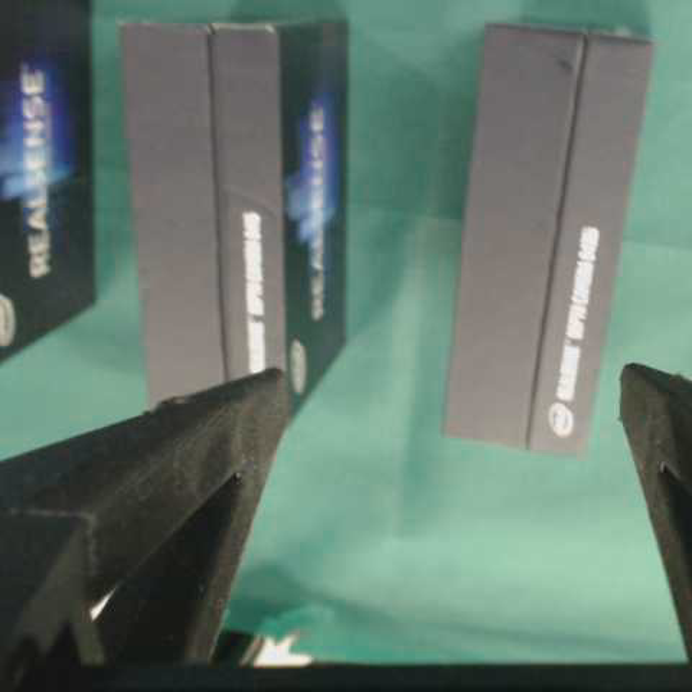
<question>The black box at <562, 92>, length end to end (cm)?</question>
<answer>13.9 centimeters.</answer>
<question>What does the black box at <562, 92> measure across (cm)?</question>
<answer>5.1 centimeters.</answer>
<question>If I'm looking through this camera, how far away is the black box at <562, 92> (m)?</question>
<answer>0.288 meters.</answer>
